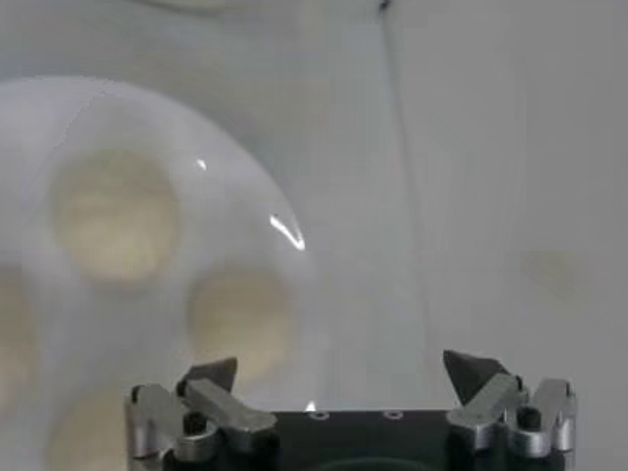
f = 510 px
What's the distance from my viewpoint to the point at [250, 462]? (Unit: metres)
0.142m
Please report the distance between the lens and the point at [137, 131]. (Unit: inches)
13.3in
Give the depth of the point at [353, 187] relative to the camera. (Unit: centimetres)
48.2cm
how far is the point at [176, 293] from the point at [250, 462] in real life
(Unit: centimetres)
21.7cm
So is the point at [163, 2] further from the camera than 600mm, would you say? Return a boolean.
false
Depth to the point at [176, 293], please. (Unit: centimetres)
34.4cm
